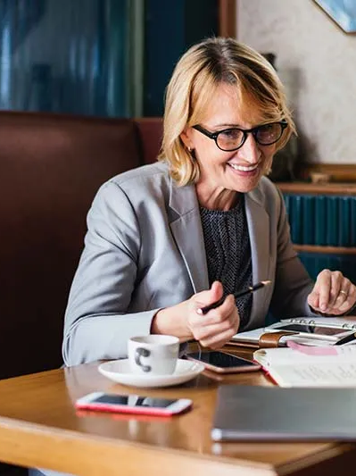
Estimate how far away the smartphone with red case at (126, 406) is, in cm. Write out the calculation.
Opposite edges: (76, 400), (189, 409)
Actual span across the line of sight ~ 18.2 cm
Apparent span = sqrt((189 - 76)**2 + (409 - 400)**2) = 113 px
Focal length ~ 990 px
Distance from the camera = focal length * actual span / apparent span = 990 * 18.2 / 113 = 159.5 cm
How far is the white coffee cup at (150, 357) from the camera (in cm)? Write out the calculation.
Opposite edges: (127, 354), (179, 354)
Actual span across the line of sight ~ 9.3 cm
Apparent span = 179 - 127 = 52 px
Distance from the camera = focal length * actual span / apparent span = 990 * 9.3 / 52 = 177.1 cm
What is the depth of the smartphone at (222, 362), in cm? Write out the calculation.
Opposite edges: (187, 352), (252, 372)
Actual span across the line of sight ~ 13.3 cm
Apparent span = sqrt((252 - 187)**2 + (372 - 352)**2) = 68 px
Distance from the camera = focal length * actual span / apparent span = 990 * 13.3 / 68 = 193.6 cm
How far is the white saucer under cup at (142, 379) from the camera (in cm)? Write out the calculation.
Opposite edges: (97, 370), (204, 369)
Actual span across the line of sight ~ 18.9 cm
Apparent span = sqrt((204 - 97)**2 + (370 - 369)**2) = 107 px
Distance from the camera = focal length * actual span / apparent span = 990 * 18.9 / 107 = 174.9 cm
